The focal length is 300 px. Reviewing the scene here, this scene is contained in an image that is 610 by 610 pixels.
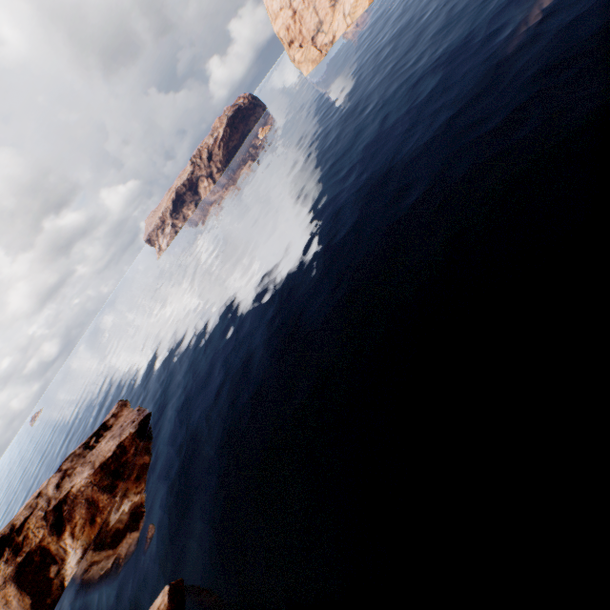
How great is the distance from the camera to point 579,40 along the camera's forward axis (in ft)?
72.6

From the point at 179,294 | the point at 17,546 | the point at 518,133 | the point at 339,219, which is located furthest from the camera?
the point at 179,294

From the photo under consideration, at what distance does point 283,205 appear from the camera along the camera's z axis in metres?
53.2

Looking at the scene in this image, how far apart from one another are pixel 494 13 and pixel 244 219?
5108cm

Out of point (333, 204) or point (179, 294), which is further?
point (179, 294)

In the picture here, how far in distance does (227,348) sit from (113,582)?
25.6 meters

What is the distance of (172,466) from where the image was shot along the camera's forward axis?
34.1 meters

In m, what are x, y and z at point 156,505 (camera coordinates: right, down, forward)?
(-15.60, 21.11, 32.09)

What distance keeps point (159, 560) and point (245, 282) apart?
3338cm

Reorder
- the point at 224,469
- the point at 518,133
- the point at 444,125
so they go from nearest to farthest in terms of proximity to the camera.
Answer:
the point at 518,133
the point at 224,469
the point at 444,125

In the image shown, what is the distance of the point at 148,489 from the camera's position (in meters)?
35.5

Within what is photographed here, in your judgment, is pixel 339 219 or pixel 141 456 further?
pixel 141 456

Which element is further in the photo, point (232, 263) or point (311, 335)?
point (232, 263)

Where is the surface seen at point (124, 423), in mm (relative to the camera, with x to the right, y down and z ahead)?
(-29739, 19538, 50219)

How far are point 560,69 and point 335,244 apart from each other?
21.4 meters

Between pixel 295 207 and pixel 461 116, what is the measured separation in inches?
1014

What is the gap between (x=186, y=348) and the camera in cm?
5209

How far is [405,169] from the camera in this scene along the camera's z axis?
3045 cm

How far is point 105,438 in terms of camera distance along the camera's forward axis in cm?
4981

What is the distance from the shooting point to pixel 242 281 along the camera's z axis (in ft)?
160

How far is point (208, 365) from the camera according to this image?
41375 mm

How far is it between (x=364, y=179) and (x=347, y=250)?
35.5 ft

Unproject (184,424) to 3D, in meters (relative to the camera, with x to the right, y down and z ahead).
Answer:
(-14.76, 14.65, 37.34)
